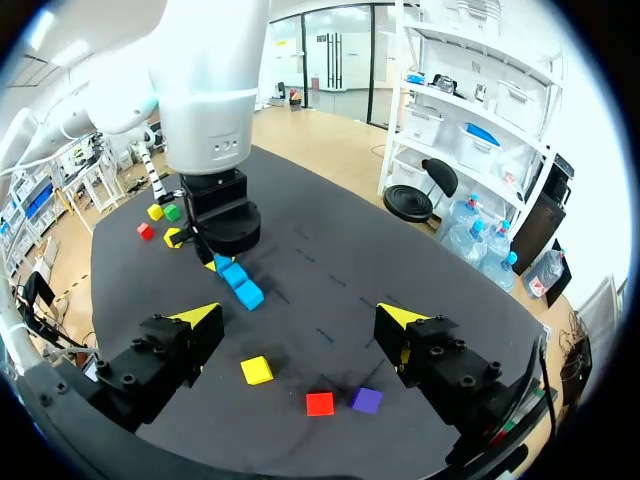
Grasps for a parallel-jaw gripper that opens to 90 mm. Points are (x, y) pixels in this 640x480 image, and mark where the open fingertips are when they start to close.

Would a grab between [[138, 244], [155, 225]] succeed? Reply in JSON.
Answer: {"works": true}

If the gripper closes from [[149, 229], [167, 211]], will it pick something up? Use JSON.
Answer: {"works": false, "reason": "finger_hits_object"}

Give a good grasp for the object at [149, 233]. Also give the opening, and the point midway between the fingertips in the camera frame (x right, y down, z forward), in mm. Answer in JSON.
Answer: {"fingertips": [[134, 241], [160, 227]], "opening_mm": 84, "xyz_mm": [-391, 3, 414]}

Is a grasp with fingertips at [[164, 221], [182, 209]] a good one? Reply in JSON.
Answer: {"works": true}

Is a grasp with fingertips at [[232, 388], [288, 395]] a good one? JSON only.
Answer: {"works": false, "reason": "slips"}

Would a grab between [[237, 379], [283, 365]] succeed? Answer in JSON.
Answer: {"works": true}

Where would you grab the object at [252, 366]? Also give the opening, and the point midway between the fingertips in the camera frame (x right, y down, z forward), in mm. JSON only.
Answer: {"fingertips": [[241, 377], [278, 366]], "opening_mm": 54, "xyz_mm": [-61, 184, 231]}

